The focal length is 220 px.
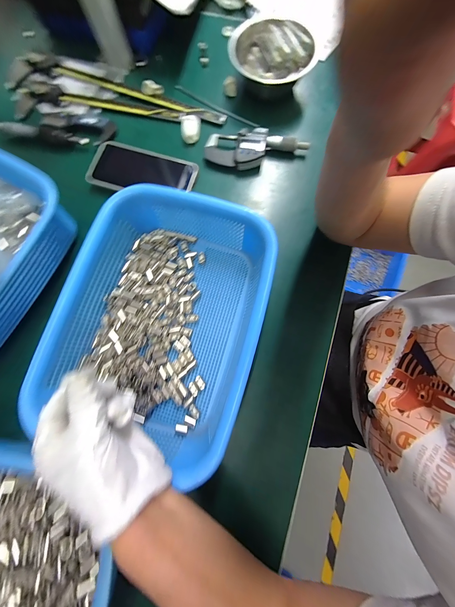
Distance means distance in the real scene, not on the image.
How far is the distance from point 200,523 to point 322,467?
3.613ft

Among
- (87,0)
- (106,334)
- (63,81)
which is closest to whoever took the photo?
(106,334)

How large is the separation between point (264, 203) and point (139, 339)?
26.0 cm

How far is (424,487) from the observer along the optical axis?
0.167 metres

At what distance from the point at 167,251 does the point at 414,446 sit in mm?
327

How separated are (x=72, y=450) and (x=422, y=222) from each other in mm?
322

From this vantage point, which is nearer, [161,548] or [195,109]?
[161,548]

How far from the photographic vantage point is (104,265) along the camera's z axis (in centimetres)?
28.0

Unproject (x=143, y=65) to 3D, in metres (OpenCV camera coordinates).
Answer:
(-0.146, -0.416, 0.385)

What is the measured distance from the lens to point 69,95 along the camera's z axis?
1.215 feet

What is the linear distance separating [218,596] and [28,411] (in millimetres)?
222

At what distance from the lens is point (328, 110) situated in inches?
13.48

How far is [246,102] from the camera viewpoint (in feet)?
1.202

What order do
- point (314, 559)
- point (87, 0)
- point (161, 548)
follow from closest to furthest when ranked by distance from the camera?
1. point (161, 548)
2. point (87, 0)
3. point (314, 559)

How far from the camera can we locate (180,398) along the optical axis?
0.264m

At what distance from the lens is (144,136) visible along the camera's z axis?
0.347 m

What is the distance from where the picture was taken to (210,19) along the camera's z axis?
41.4 centimetres

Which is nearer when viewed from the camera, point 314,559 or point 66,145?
point 66,145

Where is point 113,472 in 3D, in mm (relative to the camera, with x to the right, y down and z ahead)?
(-77, 114, 148)

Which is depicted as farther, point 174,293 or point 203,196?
point 174,293

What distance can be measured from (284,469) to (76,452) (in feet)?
0.750

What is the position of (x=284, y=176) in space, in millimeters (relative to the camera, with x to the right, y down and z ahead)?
(86, -192, 334)

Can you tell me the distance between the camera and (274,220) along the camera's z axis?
0.321 meters
